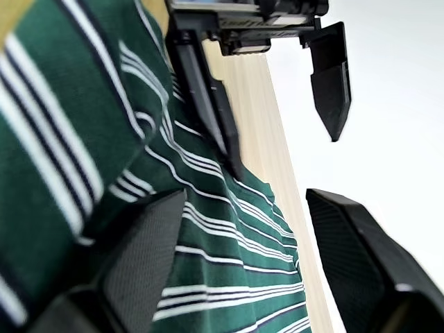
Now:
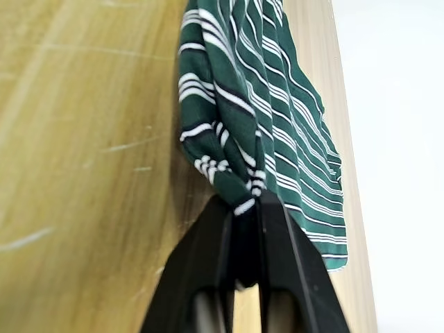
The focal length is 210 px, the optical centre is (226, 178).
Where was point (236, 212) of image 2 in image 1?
moved
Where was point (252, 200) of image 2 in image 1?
moved
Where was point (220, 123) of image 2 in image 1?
moved
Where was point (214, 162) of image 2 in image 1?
moved
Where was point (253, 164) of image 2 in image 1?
moved
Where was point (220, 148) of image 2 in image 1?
moved
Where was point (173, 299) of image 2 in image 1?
on the gripper
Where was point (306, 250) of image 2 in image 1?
on the gripper
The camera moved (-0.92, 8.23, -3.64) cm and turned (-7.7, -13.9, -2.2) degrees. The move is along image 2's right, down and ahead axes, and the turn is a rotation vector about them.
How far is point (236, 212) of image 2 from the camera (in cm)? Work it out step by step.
In image 1: it moved, so can't triangulate
Estimated depth ≈ 7.5 cm
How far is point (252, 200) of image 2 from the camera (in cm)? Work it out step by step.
In image 1: it moved, so can't triangulate
Estimated depth ≈ 7.7 cm
